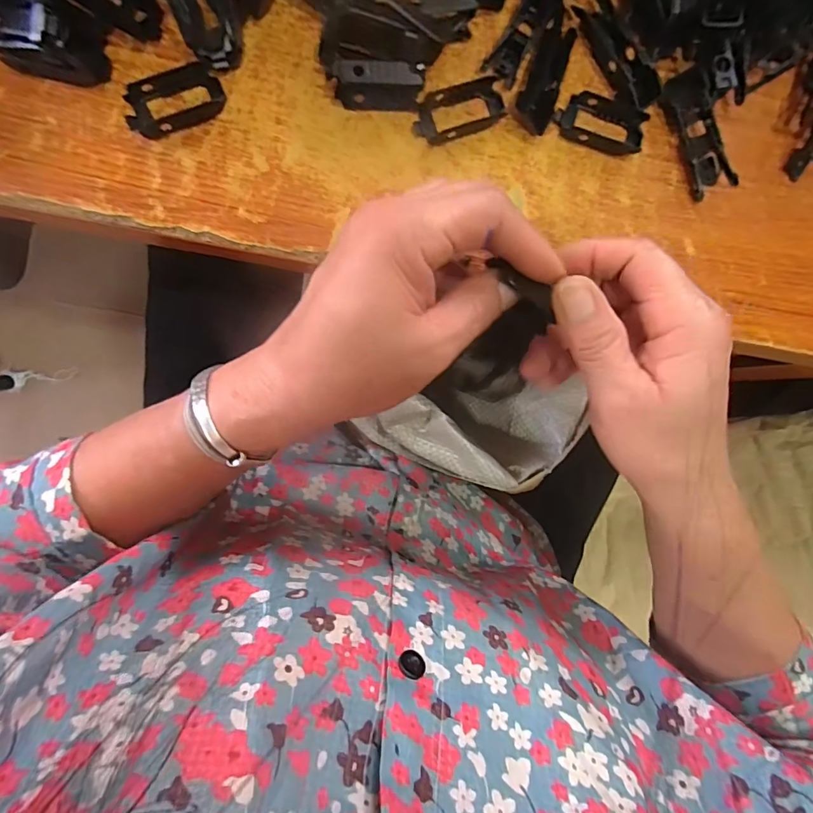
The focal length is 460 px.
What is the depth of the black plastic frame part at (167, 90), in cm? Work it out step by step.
Opposite edges: (125, 120), (222, 86)
Real span ≈ 5.3 cm
Span in pixels = √((222 - 125)² + (120 - 86)²) = 103 px
Distance from the camera = focal length × real span / span in pixels = 460 × 5.3 / 103 = 23.7 cm
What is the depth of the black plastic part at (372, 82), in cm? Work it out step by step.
Opposite edges: (332, 78), (424, 80)
Real span ≈ 4.8 cm
Span in pixels = √((424 - 332)² + (80 - 78)²) = 92 px
Distance from the camera = focal length × real span / span in pixels = 460 × 4.8 / 92 = 24.0 cm
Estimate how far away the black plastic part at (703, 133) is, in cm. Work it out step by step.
Opposite edges: (692, 65), (733, 186)
Real span ≈ 7.3 cm
Span in pixels = √((733 - 692)² + (186 - 65)²) = 128 px
Distance from the camera = focal length × real span / span in pixels = 460 × 7.3 / 128 = 26.2 cm
